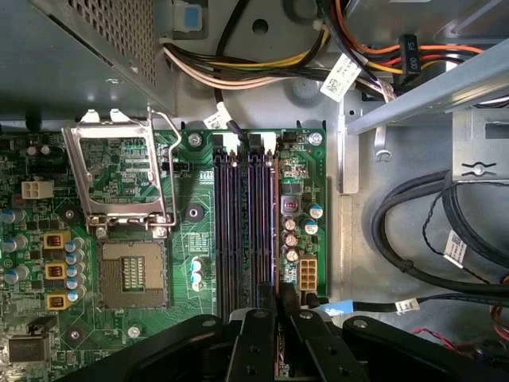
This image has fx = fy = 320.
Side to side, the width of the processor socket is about 4 cm.
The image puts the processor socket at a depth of 19 cm.
